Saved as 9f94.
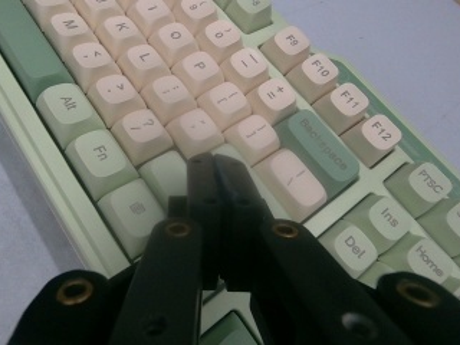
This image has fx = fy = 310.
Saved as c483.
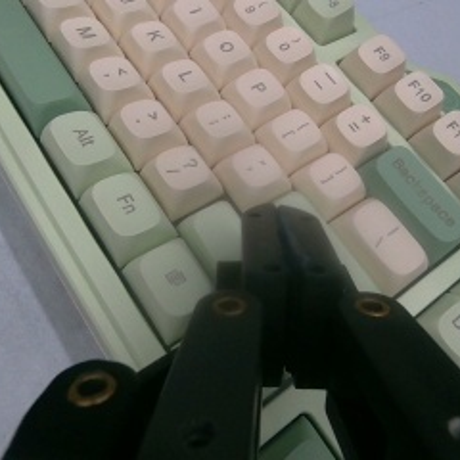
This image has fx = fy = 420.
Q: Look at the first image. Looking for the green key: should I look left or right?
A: right
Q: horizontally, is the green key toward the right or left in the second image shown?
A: right
